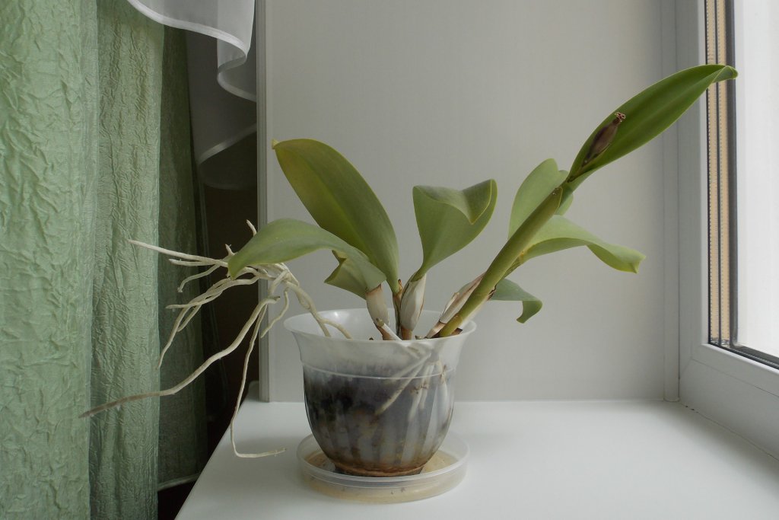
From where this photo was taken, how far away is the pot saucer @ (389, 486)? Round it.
68 centimetres.
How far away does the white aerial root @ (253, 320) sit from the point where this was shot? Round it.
63 centimetres.
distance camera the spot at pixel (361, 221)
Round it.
68 centimetres.
